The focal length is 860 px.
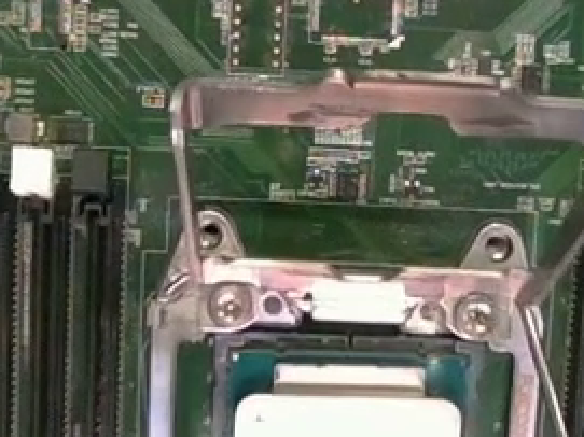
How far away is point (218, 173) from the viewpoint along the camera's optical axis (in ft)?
0.54

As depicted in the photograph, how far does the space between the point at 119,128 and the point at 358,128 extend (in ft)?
0.15

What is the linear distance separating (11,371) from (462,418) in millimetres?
87

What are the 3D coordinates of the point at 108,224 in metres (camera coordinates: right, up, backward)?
(-0.035, -0.001, -0.163)

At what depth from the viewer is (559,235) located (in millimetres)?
168

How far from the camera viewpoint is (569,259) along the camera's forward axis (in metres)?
0.17

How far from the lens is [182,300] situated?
166mm

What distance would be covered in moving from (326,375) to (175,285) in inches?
1.32

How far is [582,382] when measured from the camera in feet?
0.56

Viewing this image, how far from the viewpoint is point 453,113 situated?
164 mm

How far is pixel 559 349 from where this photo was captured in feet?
0.56

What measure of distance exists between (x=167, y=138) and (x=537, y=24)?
0.07m

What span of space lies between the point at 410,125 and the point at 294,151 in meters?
0.02

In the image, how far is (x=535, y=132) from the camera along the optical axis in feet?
0.54

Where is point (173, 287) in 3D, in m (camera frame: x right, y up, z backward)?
(-0.023, -0.013, -0.166)

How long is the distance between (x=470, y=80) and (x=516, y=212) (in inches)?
1.07

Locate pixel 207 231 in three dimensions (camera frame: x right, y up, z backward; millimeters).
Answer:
(-16, -2, -166)

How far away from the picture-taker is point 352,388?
0.17 meters
